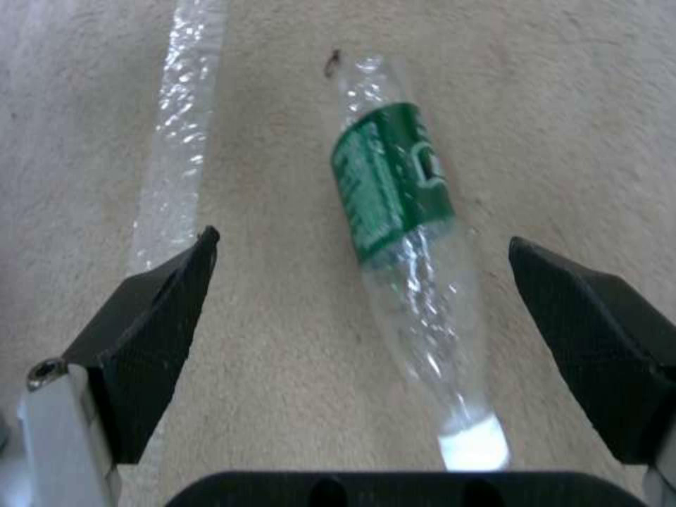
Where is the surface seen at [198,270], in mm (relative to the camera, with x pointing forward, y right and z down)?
(112, -46, 4)

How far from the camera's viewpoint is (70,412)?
64mm

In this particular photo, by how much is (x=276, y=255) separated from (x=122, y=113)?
157 millimetres

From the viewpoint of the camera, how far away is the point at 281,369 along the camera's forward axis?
7.90 inches

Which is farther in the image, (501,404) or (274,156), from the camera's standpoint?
(274,156)

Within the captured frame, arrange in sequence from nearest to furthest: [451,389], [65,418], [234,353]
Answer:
[65,418], [451,389], [234,353]

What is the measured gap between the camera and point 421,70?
22.6cm

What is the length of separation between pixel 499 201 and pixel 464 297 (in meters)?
0.056

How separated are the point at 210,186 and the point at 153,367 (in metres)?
0.162

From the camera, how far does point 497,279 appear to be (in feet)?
0.628

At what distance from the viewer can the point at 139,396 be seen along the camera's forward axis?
82 millimetres

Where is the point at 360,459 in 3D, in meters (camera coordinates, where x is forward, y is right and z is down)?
(0.184, 0.011, 0.082)

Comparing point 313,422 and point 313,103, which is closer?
point 313,422

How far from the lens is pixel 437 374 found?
0.167 m

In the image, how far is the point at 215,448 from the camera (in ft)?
0.649

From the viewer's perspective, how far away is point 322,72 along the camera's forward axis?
23.8cm

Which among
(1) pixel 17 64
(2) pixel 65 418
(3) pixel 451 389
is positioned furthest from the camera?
(1) pixel 17 64

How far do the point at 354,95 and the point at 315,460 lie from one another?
15.4 cm

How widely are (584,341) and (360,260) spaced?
0.368 ft

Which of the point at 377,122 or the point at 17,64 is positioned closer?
the point at 377,122

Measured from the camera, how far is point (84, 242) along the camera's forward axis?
9.52 inches

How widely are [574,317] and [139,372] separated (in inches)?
4.34

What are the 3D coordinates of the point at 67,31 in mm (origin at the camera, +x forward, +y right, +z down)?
(288, -230, -142)
